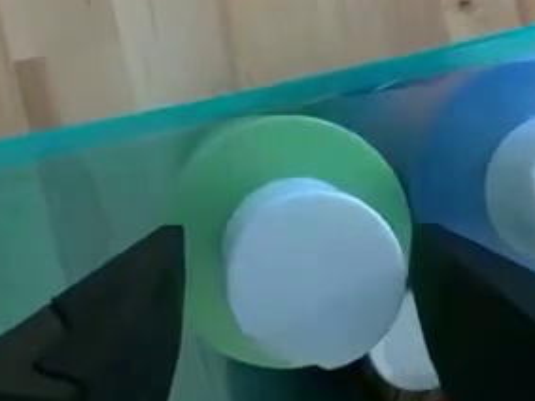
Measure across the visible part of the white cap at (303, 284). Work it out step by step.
Real size ≈ 2.6 cm
Edge pixels: (270, 352), (349, 195)
Size in pixels = √((349 - 270)² + (352 - 195)²) = 176 px
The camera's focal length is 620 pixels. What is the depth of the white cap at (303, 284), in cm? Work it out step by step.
Depth = focal length × real size / size in pixels = 620 × 2.6 / 176 = 9.2 cm
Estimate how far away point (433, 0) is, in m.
0.26
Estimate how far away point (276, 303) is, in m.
0.09
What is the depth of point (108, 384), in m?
0.07
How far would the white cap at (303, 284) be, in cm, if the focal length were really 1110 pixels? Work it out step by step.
Depth = focal length × real size / size in pixels = 1110 × 2.6 / 176 = 16.4 cm
